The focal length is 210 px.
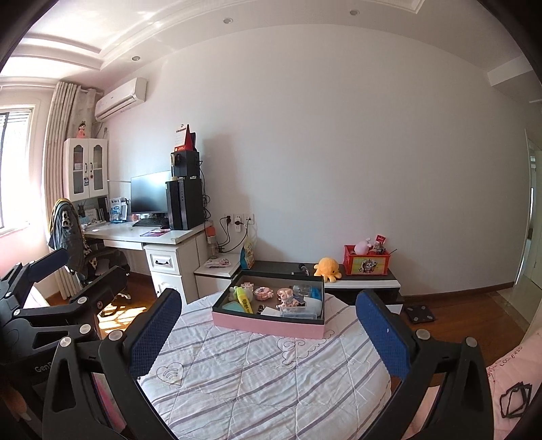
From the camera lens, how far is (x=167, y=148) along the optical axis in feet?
5.580

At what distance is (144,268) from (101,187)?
3.708 ft

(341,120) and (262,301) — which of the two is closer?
(262,301)

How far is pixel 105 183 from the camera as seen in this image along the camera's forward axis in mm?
1926

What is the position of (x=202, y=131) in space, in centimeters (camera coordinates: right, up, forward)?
(-56.5, 87.3, 160.6)

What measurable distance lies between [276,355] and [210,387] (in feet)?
0.535

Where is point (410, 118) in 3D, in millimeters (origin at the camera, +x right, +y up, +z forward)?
(1191, 938, 1238)

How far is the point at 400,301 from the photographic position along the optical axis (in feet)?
3.946

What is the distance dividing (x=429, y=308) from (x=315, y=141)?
70.34 inches

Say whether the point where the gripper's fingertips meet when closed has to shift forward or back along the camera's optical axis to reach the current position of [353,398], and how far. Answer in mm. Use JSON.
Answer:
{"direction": "forward", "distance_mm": 134}

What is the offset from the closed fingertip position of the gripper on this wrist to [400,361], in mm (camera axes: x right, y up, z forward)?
(56, -19, -67)

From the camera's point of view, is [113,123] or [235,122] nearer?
[235,122]

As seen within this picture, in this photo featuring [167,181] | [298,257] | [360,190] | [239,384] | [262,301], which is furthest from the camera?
[298,257]

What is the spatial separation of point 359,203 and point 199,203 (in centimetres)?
125.4

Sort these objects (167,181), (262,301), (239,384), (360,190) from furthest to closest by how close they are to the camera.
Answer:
(360,190), (167,181), (262,301), (239,384)

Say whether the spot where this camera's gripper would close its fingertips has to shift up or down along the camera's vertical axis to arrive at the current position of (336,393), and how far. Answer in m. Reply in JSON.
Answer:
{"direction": "down", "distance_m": 0.262}

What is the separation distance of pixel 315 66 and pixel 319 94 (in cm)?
29.5

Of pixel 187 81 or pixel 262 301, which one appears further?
pixel 187 81

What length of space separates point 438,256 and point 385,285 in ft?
2.633

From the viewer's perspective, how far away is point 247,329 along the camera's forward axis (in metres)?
0.486

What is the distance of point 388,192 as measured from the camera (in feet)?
4.696

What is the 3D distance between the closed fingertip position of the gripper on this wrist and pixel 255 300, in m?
0.522

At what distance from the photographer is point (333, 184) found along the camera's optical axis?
151.0 centimetres

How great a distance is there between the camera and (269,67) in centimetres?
136.7

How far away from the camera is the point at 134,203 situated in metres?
1.713

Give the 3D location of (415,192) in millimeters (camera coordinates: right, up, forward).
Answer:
(1214, 324, 1375)

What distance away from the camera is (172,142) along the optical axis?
1679mm
